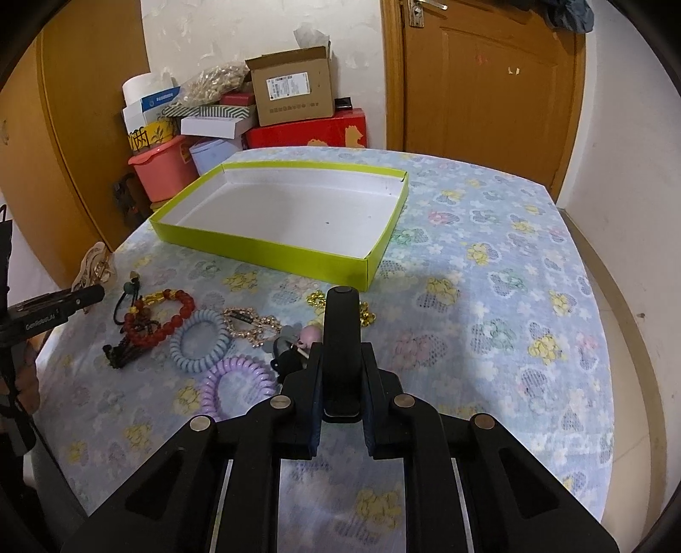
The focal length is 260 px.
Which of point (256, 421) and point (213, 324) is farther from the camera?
point (213, 324)

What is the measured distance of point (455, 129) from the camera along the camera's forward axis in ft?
2.621

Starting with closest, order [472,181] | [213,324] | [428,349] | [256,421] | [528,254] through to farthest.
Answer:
[256,421] < [428,349] < [213,324] < [528,254] < [472,181]

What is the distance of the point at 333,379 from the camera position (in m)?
0.092

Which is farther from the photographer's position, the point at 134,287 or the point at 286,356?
the point at 134,287

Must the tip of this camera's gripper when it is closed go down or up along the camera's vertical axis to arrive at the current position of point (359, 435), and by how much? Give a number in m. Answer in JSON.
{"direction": "down", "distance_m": 0.045}

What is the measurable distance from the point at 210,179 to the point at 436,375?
37.4 centimetres

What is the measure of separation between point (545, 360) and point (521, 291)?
0.064m

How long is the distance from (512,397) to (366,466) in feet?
0.320

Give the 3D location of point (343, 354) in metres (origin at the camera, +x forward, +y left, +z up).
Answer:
(0.098, -0.001, -0.027)

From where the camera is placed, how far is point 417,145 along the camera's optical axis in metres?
0.868

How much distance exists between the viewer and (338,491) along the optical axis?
4.11 inches

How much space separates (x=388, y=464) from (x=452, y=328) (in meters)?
0.098

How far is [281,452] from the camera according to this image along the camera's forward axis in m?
0.060

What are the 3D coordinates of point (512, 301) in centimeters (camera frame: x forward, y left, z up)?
(17.4, -13.6, -1.3)

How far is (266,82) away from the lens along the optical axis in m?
0.604

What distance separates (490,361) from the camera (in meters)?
0.145

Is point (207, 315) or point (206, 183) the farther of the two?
point (206, 183)

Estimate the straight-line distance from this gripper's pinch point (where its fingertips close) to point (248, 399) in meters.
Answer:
0.068

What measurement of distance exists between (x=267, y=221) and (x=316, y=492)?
0.248 meters

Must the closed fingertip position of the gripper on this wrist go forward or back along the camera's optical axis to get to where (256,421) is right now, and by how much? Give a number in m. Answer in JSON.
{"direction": "back", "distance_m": 0.067}

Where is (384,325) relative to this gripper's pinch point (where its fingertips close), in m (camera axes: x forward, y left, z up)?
(0.044, -0.029, 0.009)

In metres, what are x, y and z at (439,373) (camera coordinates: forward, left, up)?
(0.146, -0.061, -0.054)

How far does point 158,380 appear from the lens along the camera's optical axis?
15.1 cm

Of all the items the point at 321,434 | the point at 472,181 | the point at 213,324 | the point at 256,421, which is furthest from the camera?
the point at 472,181

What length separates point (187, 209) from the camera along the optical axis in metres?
0.307

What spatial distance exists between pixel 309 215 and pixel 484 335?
0.200 meters
